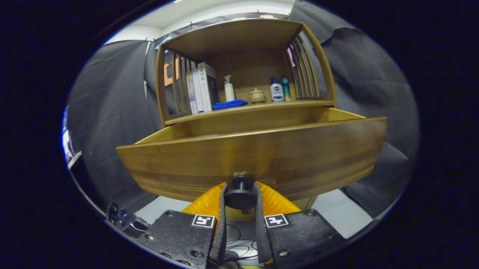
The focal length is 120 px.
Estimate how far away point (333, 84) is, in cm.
27.4
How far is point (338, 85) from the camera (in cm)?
60.7
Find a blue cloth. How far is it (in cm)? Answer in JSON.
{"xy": [235, 103], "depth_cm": 56.6}
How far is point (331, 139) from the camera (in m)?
0.125
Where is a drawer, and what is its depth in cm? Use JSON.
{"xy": [305, 148], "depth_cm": 13.2}
